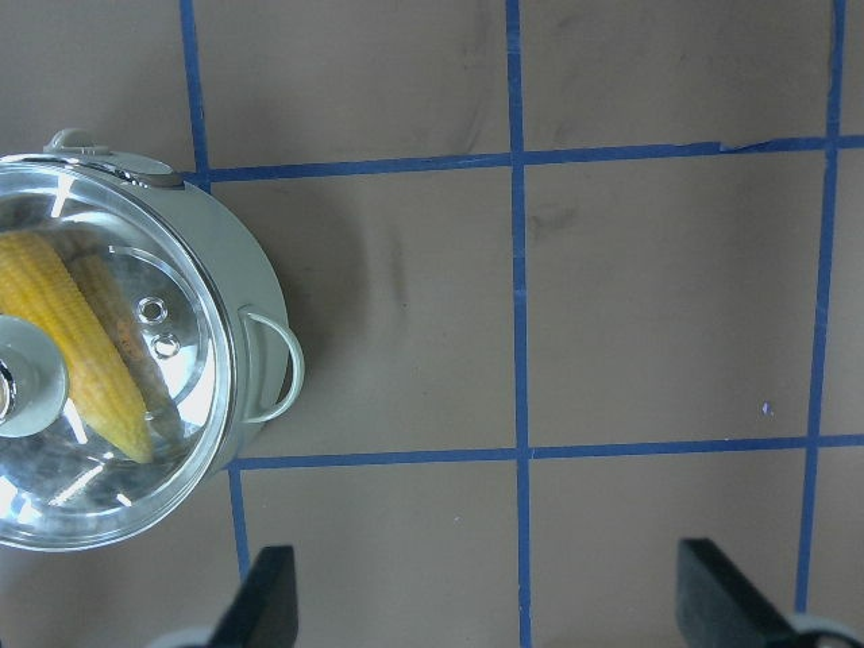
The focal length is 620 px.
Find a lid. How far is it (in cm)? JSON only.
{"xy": [115, 340], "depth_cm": 42.9}
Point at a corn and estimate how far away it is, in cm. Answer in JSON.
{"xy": [41, 293], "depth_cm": 41.0}
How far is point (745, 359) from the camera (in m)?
0.495
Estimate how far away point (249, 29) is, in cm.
46.0
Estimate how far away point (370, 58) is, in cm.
46.2
